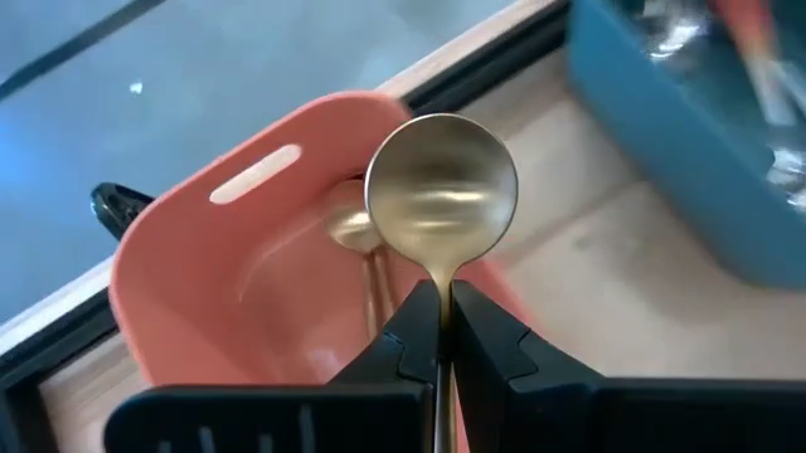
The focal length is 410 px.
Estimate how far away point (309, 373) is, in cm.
22.5
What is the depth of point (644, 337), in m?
0.215
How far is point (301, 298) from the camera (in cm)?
23.3
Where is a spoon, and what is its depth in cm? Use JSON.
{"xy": [441, 184], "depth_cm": 10.2}
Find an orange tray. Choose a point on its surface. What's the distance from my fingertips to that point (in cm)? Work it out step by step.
Where the fingertips would meet: at (443, 301), depth ≈ 11.0 cm
Orange tray: at (236, 288), depth ≈ 22.7 cm
Ahead = object depth − fingertip depth = 22.7 − 11.0 = 11.7 cm
Right of the fingertips ≈ -10.5 cm
Down from the fingertips ≈ 1.4 cm
Total distance = √(ahead² + right² + down²) = √(11.7² + (-10.5)² + 1.4²) = 15.8 cm
